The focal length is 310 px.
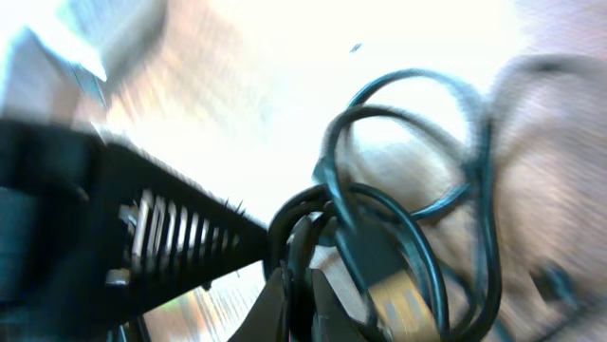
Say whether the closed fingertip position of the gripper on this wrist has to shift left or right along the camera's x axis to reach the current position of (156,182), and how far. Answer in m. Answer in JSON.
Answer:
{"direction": "left", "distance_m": 0.050}

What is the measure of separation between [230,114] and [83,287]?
226mm

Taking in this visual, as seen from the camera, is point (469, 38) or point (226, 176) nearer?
point (469, 38)

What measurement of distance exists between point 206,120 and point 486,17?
261 millimetres

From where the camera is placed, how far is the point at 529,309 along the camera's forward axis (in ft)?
0.455

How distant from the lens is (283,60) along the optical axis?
0.259 meters

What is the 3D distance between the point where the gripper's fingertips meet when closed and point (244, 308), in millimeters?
194

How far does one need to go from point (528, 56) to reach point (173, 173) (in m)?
0.171

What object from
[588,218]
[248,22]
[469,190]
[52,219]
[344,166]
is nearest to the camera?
[52,219]

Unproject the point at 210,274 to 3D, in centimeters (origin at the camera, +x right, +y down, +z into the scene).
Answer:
(-3.6, 4.1, 12.1)

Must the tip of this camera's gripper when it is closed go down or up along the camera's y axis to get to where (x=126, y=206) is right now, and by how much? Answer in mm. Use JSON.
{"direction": "up", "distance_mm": 23}

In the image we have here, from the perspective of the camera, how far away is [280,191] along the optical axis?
0.248 meters

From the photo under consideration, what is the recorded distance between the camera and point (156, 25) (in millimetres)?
437

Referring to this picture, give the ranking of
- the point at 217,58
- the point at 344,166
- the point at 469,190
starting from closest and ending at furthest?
the point at 469,190
the point at 344,166
the point at 217,58

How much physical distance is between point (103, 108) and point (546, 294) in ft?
2.136

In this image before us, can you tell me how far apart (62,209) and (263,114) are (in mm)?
193

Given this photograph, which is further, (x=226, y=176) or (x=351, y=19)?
(x=226, y=176)

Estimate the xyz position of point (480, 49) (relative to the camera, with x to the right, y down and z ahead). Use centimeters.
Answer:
(9.5, -6.4, 16.1)

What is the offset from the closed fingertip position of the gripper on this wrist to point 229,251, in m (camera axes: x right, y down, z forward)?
(-0.029, -0.001, 0.032)

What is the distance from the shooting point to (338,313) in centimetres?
6.5

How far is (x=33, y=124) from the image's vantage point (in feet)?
0.278

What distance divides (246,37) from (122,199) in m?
0.239

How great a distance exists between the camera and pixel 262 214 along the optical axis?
0.259 meters

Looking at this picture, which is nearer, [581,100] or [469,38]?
[581,100]

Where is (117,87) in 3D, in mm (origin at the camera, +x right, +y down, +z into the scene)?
(-314, -141, 522)

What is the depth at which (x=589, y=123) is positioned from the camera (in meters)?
0.131

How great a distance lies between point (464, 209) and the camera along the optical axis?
0.525 feet
